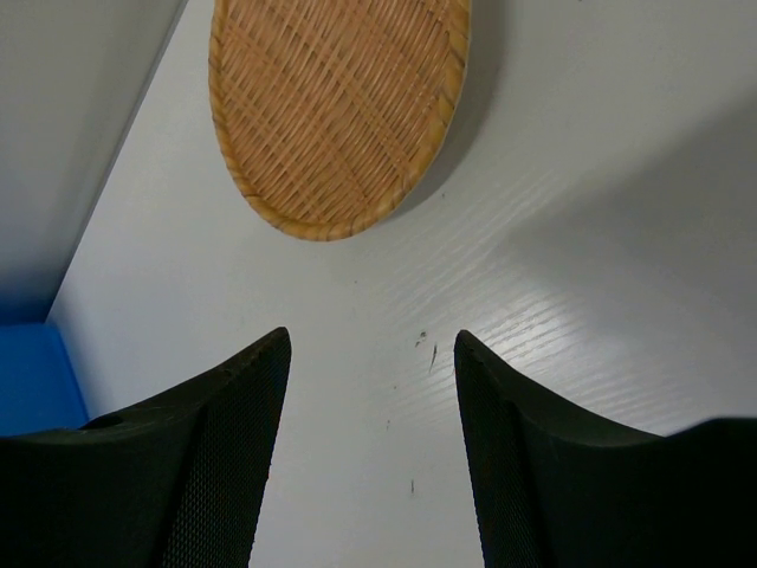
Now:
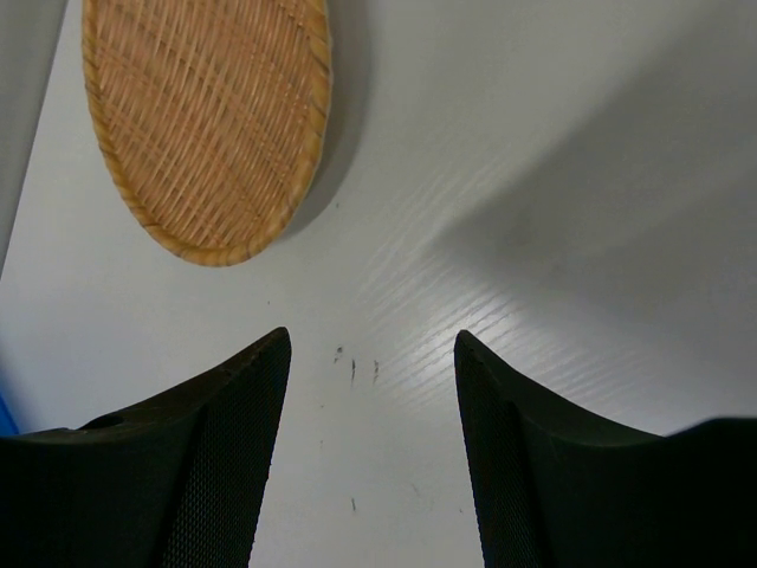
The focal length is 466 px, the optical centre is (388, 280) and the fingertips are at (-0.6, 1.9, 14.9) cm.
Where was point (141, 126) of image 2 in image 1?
[255, 102]
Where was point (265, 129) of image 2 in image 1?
[383, 115]
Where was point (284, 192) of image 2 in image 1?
[397, 175]
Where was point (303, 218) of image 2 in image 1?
[409, 203]
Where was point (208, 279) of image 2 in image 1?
[305, 253]
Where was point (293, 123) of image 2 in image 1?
[416, 111]
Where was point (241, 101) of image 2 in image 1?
[362, 86]
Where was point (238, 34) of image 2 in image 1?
[368, 24]
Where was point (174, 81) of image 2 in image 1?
[295, 62]
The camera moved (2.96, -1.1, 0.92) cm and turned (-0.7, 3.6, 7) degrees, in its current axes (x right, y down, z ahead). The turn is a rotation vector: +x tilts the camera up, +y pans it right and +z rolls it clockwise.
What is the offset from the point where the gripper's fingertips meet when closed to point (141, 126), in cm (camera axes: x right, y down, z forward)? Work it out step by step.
In image 1: (255, 102)
Lens distortion: small
With the camera's turn undone = (255, 102) rotated by (0.7, -3.6, -7) degrees = (200, 111)
Shift in x = 200 - 141 = 59 px
Pixels from centre = 200 - 388 = -188 px
Depth = (focal length * move right - pixels from centre * move ahead) / shift = (466 * 2.96 - (-188) * 0.92) / 59 = (1379.36 - (-172.96)) / 59 = 1552.32 / 59 = 26.3 cm
Right of the camera: about -14.2 cm
Down from the camera: about -8.8 cm
Offset = (right, down, depth) - fingertips = (-14.2, -8.8, 26.3) - (-0.6, 1.9, 14.9) = (-13.6, -10.7, 11.4) cm
Would the fingertips close on that exact spot? no
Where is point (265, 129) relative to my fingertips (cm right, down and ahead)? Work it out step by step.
In image 1: (383, 115)
Lens distortion: small
With the camera's turn undone = (383, 115) rotated by (0.7, -3.6, -7) degrees = (333, 112)
Shift in x = 333 - 265 = 68 px
Pixels from centre = 333 - 388 = -55 px
Depth = (focal length * move right - pixels from centre * move ahead) / shift = (466 * 2.96 - (-55) * 0.92) / 68 = (1379.36 - (-50.6)) / 68 = 1429.96 / 68 = 21.0 cm
Right of the camera = (x - centre x) * depth / focal length = (265 - 388) * 21.0 / 466 = -5.5 cm
Down from the camera = (y - centre y) * depth / focal length = (129 - 280) * 21.0 / 466 = -6.8 cm
Offset = (right, down, depth) - fingertips = (-5.5, -6.8, 21.0) - (-0.6, 1.9, 14.9) = (-4.9, -8.7, 6.1) cm
Would the fingertips close on that exact spot? no
